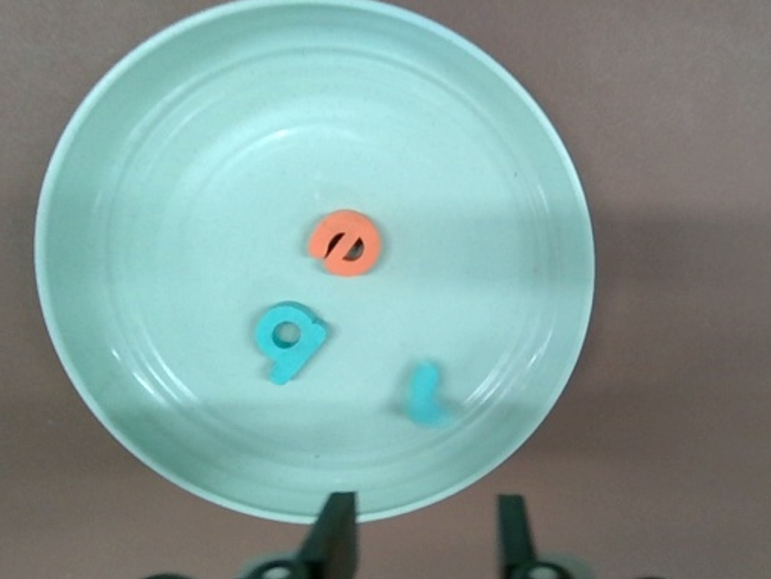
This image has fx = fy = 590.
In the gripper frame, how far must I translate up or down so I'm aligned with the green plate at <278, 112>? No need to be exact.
Up: 13 cm.

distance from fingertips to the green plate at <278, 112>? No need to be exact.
15 cm.

